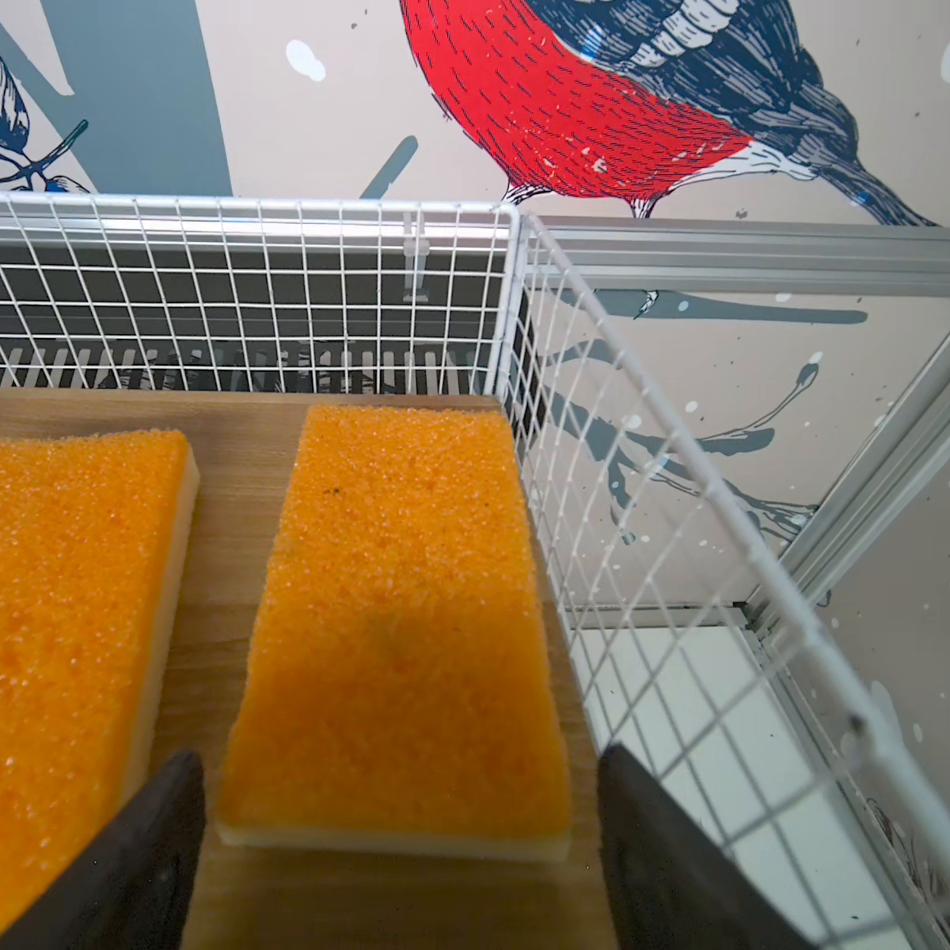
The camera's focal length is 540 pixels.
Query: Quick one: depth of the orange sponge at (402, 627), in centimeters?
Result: 12.4cm
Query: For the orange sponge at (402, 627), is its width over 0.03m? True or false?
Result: True
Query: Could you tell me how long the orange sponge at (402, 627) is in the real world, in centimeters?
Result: 11.4cm
